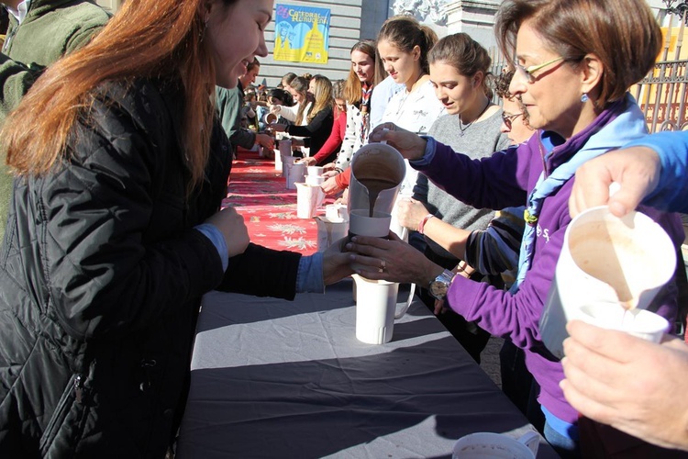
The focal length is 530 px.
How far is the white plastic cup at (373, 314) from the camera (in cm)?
166.3
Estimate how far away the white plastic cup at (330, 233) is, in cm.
223.6
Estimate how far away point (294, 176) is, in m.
4.203
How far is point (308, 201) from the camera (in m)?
3.275
